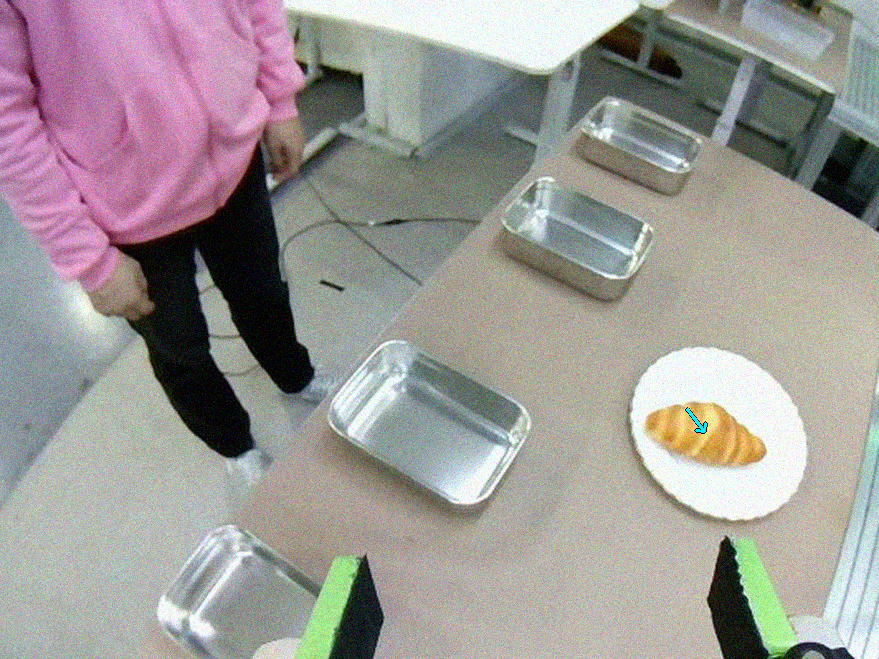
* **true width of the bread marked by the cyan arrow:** 6.6 centimetres
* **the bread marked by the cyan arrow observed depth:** 62.3 centimetres
